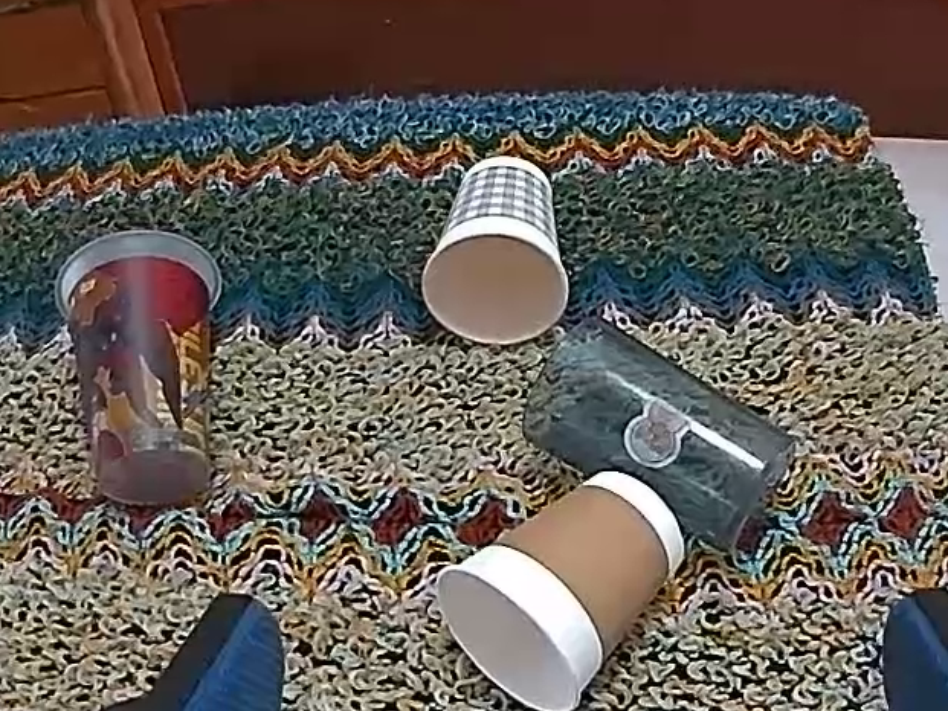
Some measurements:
When the dark green cup at (658,424) is pulled away from the checked cup at (498,250), which side of the dark green cup at (658,424) goes last, left or right?
left
With x set to the checked cup at (498,250)'s center column, would img[:, :x] contain the dark green cup at (658,424)'s center?
no
A curtain is raised over the photo from its bottom edge. Which of the dark green cup at (658,424) or the checked cup at (498,250) gets covered first?
the dark green cup
If the red-blue printed cup at (142,373) were slid straight up to the top edge of the photo, would it still be in the right half?
no
